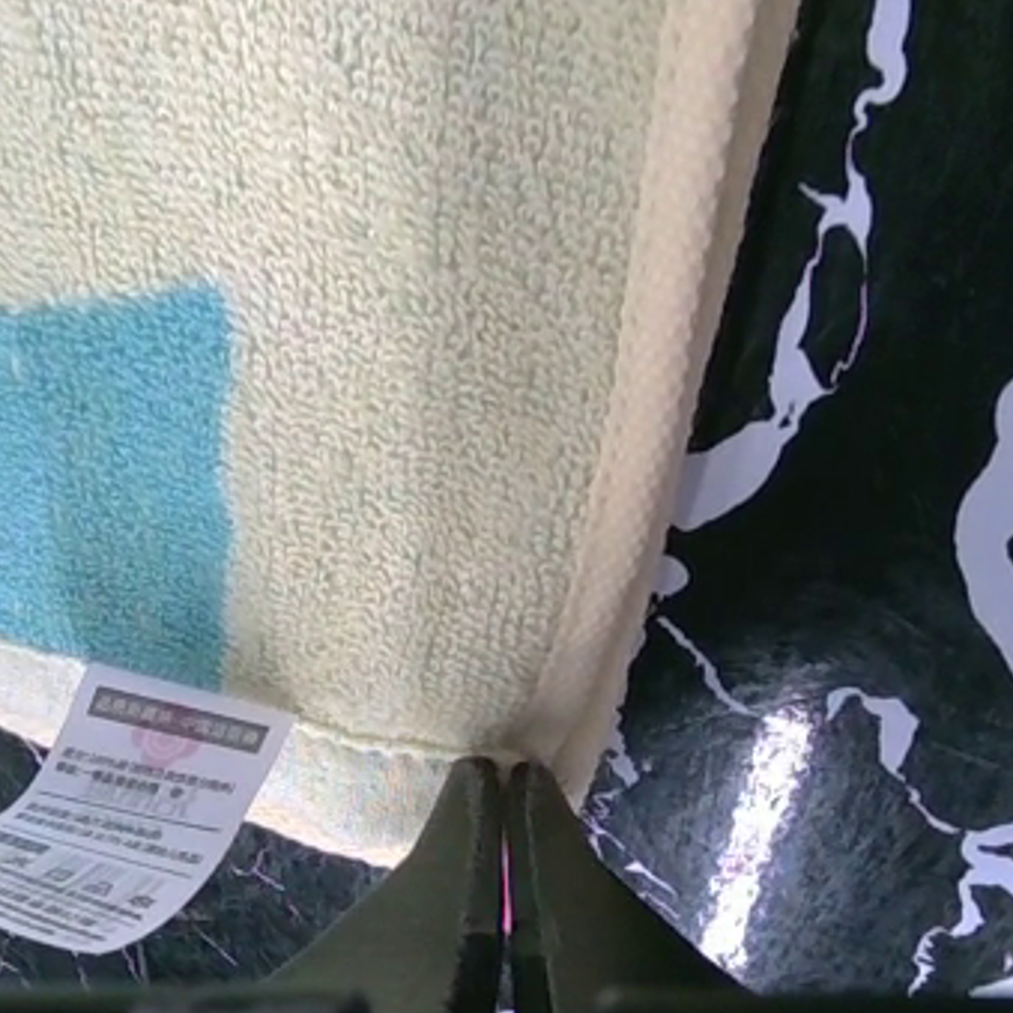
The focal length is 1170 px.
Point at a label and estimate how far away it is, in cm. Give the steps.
Pixel: (153, 775)
Opposite edges: (47, 758), (174, 912)
Apparent size = √((174 - 47)² + (912 - 758)²) = 200 px
Real size ≈ 3.0 cm
Depth = focal length · real size / apparent size = 1170 · 3.0 / 200 = 17.6 cm
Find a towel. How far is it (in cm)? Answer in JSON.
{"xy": [192, 297], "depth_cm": 12.2}
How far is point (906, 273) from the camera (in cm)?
10.2
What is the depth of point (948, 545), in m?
0.116
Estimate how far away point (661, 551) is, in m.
0.126
